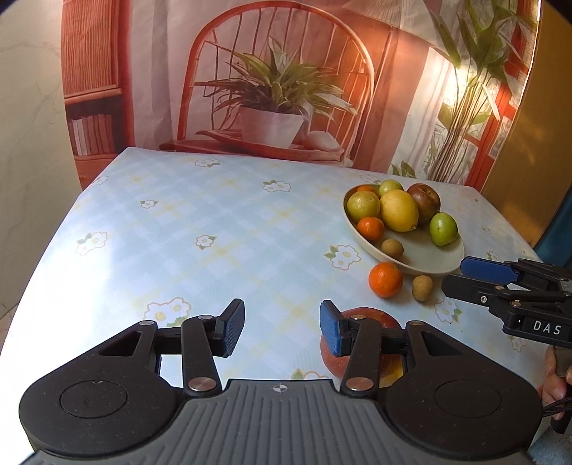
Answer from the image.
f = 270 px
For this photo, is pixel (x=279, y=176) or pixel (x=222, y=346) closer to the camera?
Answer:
pixel (x=222, y=346)
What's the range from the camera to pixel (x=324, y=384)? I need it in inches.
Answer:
~2.4 inches
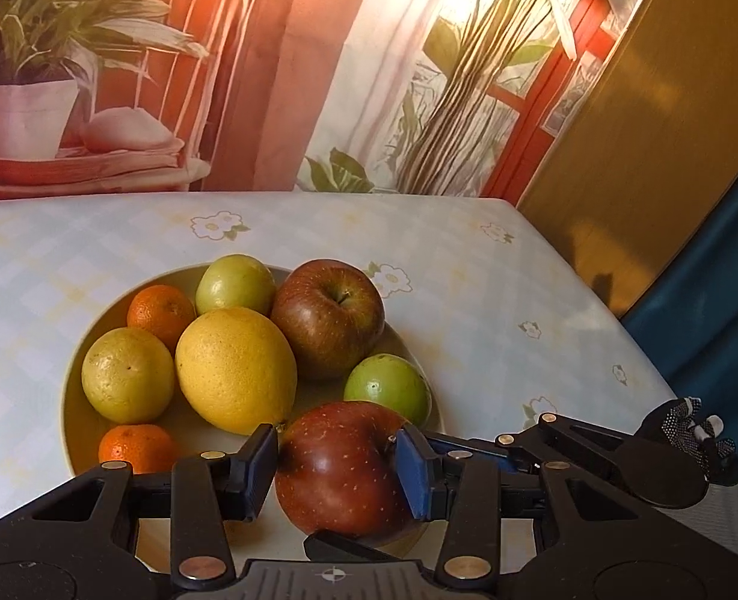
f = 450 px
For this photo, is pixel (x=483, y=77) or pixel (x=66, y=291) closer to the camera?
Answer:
pixel (x=66, y=291)
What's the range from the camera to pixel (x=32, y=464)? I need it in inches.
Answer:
~6.2 inches
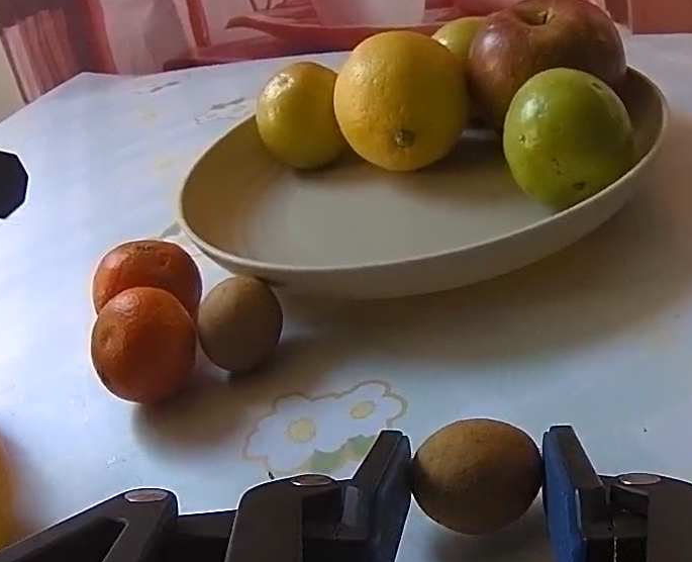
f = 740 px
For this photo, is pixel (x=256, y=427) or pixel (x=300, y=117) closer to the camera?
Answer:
pixel (x=256, y=427)
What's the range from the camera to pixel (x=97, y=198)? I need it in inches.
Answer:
~15.7 inches
